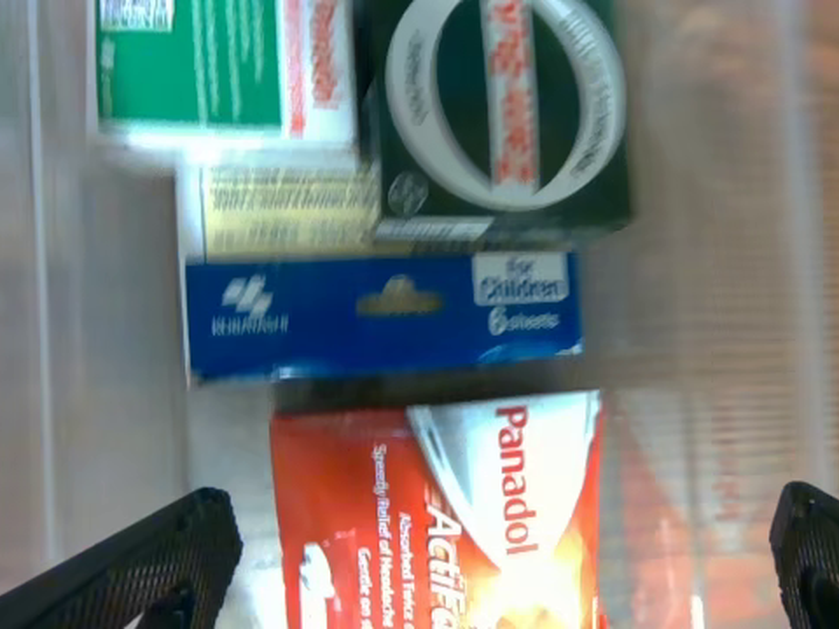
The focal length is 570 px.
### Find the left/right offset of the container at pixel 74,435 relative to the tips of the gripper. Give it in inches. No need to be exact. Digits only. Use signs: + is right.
-4

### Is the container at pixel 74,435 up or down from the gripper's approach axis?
down

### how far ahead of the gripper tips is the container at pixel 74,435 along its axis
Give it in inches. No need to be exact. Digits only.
2

